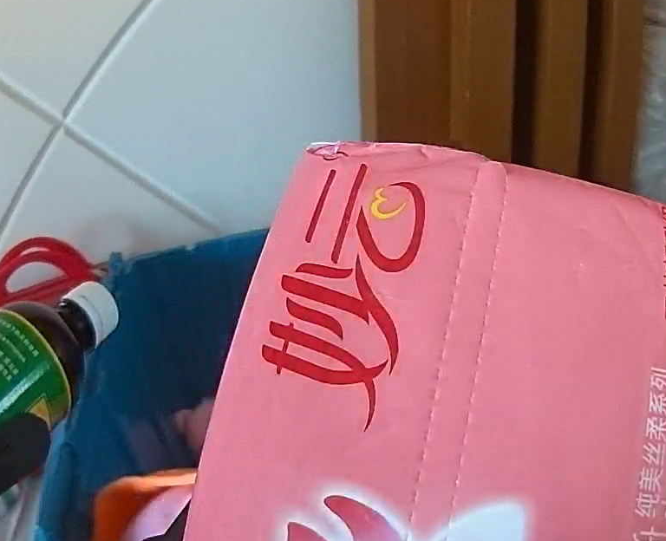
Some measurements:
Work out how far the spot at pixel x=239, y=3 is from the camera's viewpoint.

68.2 cm

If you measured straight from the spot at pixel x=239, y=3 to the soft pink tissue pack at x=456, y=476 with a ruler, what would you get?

74.8 cm

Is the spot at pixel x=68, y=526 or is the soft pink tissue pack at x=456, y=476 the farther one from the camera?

the spot at pixel x=68, y=526

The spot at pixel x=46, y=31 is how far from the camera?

60.3 cm

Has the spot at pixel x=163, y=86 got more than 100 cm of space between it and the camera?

nope

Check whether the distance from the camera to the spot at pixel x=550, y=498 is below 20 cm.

yep

